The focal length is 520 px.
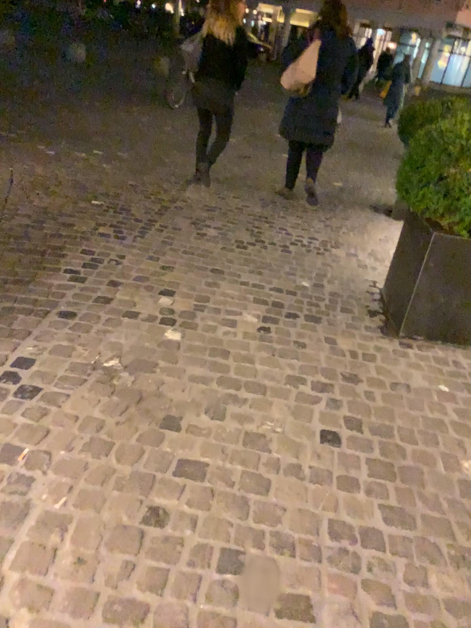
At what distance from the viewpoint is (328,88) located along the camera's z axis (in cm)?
449

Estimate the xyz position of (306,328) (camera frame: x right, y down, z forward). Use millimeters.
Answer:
(378, 113, 2709)

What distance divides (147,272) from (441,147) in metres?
1.73

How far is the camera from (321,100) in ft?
14.8

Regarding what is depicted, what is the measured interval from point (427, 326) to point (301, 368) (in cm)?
81

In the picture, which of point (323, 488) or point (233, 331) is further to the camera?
point (233, 331)

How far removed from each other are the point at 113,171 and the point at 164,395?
3.46 meters

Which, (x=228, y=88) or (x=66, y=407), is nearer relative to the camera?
(x=66, y=407)

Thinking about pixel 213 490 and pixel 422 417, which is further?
pixel 422 417

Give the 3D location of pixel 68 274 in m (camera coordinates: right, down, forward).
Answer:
(-0.93, -0.18, 2.88)

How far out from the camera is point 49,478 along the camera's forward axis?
5.19 ft

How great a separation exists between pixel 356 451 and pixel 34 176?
148 inches

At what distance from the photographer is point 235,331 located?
2.58 metres

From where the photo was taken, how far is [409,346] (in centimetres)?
269

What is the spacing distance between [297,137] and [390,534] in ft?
12.5

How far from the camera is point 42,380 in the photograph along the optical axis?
2008mm

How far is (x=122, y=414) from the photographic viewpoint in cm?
189

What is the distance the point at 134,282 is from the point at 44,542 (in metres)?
1.72

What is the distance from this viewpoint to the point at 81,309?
255 centimetres

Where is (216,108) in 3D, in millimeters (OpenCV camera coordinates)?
(-172, -1824, 4723)

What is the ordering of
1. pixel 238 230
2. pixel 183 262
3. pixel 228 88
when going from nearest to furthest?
pixel 183 262 < pixel 238 230 < pixel 228 88

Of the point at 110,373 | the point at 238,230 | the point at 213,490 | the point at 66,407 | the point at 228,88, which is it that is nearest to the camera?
the point at 213,490

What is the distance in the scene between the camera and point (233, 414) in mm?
1983
